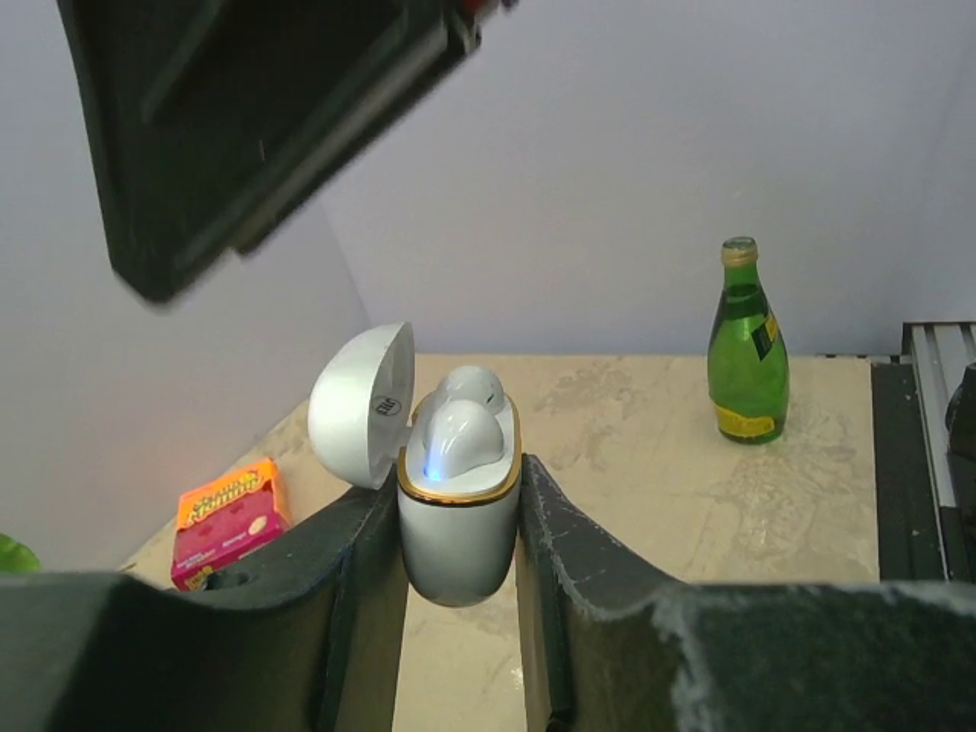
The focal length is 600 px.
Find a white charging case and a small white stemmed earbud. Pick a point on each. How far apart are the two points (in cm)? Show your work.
White charging case: pixel (459, 519), depth ≈ 10.2 cm
Small white stemmed earbud: pixel (465, 438), depth ≈ 10.7 cm
Gap across the image ≈ 1.3 cm
Depth gap = 10.7 - 10.2 = 0.5 cm
Total distance = sqrt(gap across the image^2 + depth gap^2) = sqrt(1.3^2 + 0.5^2) = 1.4 cm
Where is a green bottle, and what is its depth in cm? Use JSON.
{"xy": [748, 349], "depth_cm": 49.5}
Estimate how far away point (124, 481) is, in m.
0.65
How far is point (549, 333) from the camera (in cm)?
82.8
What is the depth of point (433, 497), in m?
0.10
